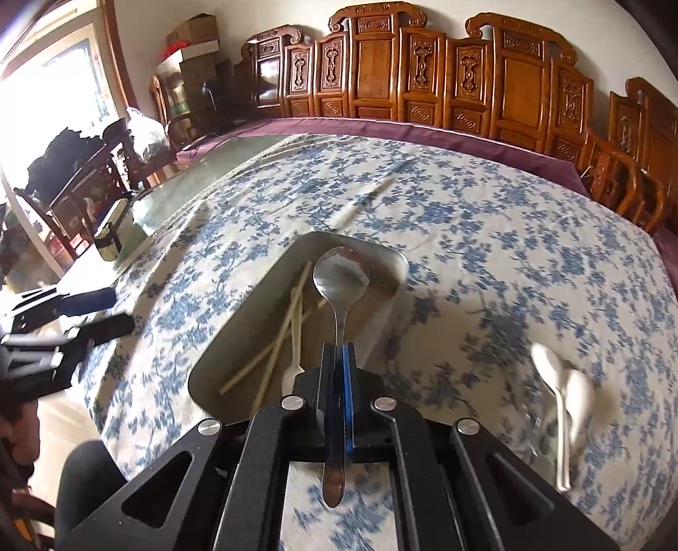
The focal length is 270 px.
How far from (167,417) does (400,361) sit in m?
0.25

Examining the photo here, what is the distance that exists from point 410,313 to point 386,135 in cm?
92.9

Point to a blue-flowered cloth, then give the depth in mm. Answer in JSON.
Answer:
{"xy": [490, 235], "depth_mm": 333}

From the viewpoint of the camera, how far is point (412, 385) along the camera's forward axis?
8.44 inches

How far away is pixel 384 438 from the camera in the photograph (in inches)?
2.67

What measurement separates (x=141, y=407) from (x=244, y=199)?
39.4 centimetres

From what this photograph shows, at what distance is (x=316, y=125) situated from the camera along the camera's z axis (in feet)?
3.80

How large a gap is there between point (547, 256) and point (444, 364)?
9.52 inches

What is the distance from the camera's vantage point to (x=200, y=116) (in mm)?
1346

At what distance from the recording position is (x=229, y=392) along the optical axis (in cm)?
22.1

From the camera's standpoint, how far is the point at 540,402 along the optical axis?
17.5cm

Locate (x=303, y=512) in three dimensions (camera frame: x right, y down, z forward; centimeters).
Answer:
(-2.8, 18.6, 14.5)

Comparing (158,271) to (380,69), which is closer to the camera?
(158,271)

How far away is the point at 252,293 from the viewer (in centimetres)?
23.5

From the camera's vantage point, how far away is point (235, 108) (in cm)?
149.0

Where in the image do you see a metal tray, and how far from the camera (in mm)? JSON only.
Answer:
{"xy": [395, 258], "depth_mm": 251}

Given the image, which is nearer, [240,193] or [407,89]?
[240,193]

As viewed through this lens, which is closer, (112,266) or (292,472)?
(292,472)

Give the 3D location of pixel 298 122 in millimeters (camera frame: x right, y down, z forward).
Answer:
(-220, -832, 1261)
